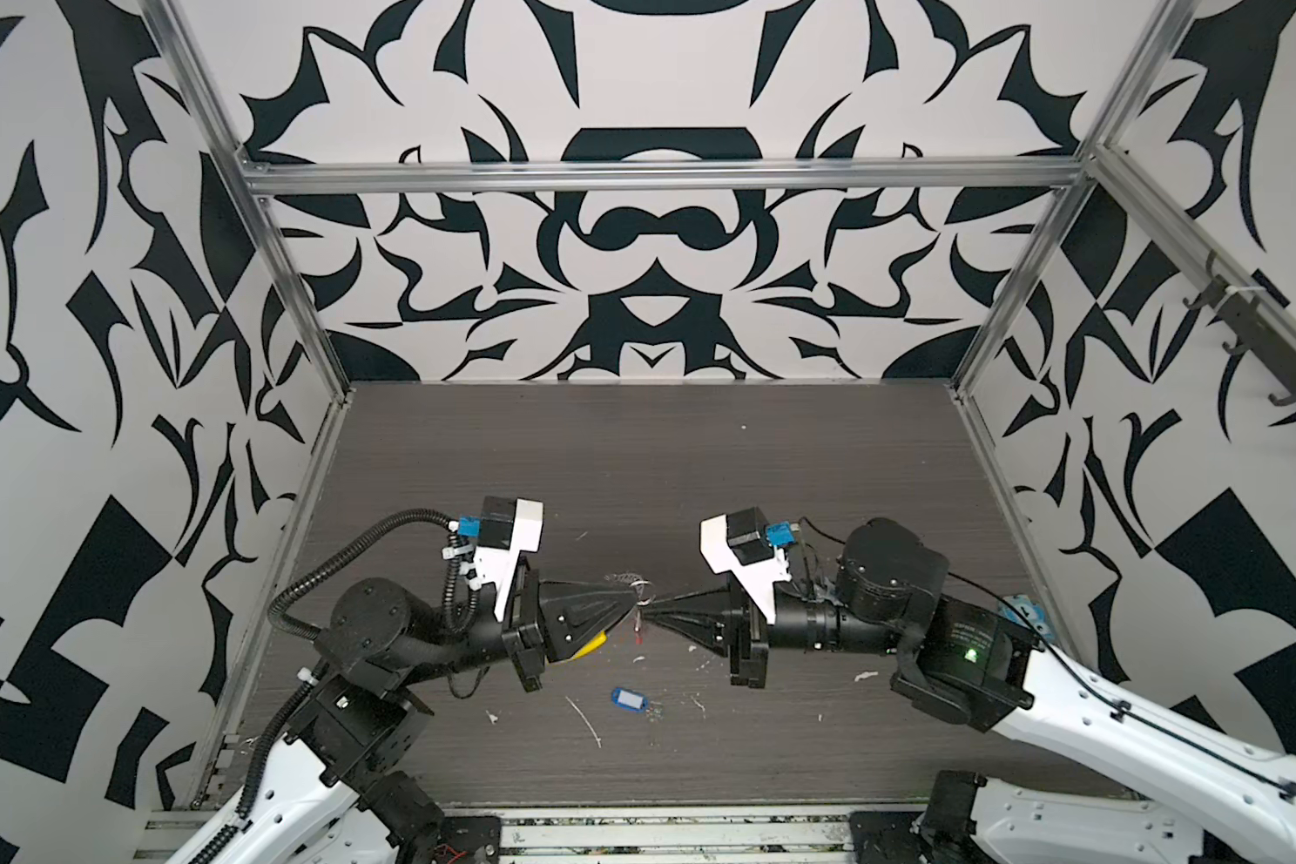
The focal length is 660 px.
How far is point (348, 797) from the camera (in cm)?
49.3
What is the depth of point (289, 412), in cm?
110.9
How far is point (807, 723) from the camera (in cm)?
85.1
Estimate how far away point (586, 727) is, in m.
0.847
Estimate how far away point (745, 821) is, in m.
0.788
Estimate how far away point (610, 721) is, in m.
0.852
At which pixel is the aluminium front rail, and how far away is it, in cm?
(599, 848), 76.2 cm
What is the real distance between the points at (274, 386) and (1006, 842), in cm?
112.7
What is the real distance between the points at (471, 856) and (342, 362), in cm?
86.8
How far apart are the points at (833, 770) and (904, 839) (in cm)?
10.0
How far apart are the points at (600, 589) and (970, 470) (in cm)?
86.7
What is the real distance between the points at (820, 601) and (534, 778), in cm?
48.4
